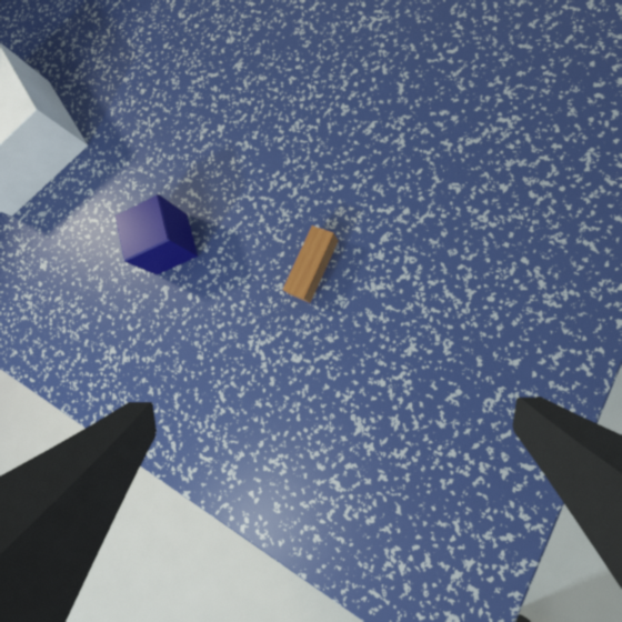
Query: Which is further into the scene, the box at (30, 132) or the block at (311, 263)?
Result: the box
Query: Which is nearer to us in this shot, the cube at (156, 236) or the surface at (230, 89)?
Result: the cube at (156, 236)
Query: How far is the surface at (564, 527) from me, looking through this camera? Give it in cm. No need to be exact.
Result: 87cm
Query: Straight-line distance, the cube at (156, 236) to the surface at (122, 281)? Give it in cm. No need to be exact.
Result: 10cm
Query: Okay, the surface at (211, 339) versus the surface at (589, 365): which one's closer to the camera?
Result: the surface at (589, 365)
Query: I need the actual distance from the box at (30, 132) to the block at (311, 263), not the on-screen one. Give it in cm. No need to be exact.
Result: 35cm
Query: Find the depth of the surface at (122, 281). Give it in cm. No need to be exact.
Result: 44cm
Query: From where the camera sits, does the surface at (182, 244) lie nearer than the surface at (34, 214)? Answer yes or no.
Result: yes
